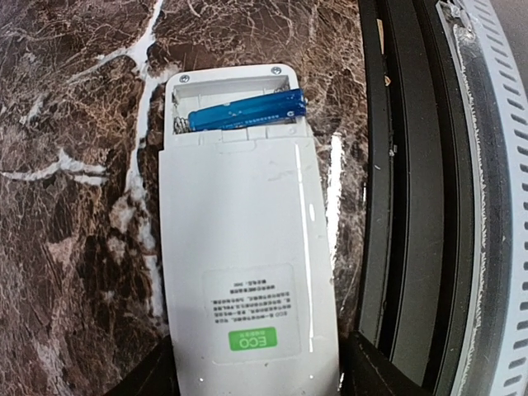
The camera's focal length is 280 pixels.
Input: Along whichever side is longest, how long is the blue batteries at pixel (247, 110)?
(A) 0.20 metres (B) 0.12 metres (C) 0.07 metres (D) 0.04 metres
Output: D
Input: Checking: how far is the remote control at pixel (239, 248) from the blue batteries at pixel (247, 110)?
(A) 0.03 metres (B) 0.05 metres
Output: B
